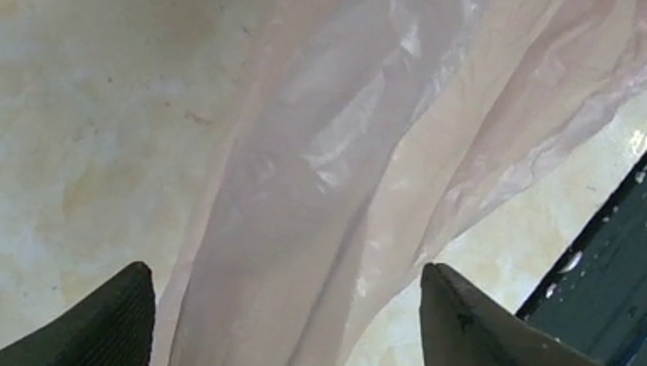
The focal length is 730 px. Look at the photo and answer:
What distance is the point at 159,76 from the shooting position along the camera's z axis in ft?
0.859

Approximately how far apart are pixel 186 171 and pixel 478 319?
0.176 metres

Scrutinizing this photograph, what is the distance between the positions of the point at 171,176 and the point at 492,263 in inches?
6.07

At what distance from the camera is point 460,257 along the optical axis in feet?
1.071

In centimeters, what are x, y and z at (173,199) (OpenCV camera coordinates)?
(-5.6, 0.6, 26.7)

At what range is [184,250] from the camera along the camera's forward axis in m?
0.269

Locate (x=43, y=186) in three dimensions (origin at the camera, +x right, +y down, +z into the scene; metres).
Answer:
(-0.096, 0.001, 0.246)

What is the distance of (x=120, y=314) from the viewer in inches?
4.56

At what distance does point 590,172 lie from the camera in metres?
0.357

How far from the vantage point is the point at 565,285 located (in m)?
0.353

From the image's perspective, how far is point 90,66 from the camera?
0.823ft

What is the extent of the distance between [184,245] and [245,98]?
2.37 inches

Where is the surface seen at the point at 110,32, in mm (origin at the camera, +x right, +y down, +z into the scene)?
(-75, -53, 253)

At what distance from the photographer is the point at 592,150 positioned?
35.7cm

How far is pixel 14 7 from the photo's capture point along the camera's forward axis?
0.238 meters
